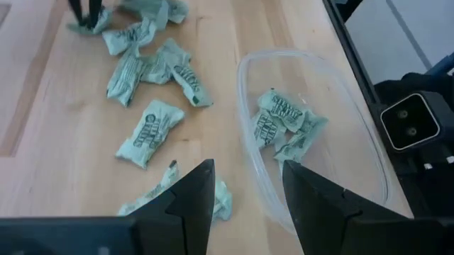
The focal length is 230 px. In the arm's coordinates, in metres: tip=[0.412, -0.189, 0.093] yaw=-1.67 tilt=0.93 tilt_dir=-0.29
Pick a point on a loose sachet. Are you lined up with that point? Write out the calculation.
Loose sachet: pixel (221, 200)
Going straight down, the gripper lands at: (219, 204)
Gap right in the image: about 0.001 m
Gap up in the image: about 0.003 m
Image right, in the arm's axes = (cos(yaw), sin(yaw)) = (cos(-1.67), sin(-1.67)) = (-0.099, -0.995)
Image up, in the arm's axes = (-sin(yaw), cos(yaw)) = (0.995, -0.099)
Move = gap right * image right + gap up * image up = 0.001 * (-0.099, -0.995) + 0.003 * (0.995, -0.099) = (0.003, -0.001) m
Target = tip + move = (0.412, -0.189) + (0.003, -0.001) = (0.415, -0.190) m
Length of the move = sqrt(0.003^2 + (-0.001)^2) = 0.003 m
Lined up (within 0.02 m)? 0.003 < 0.02, so yes
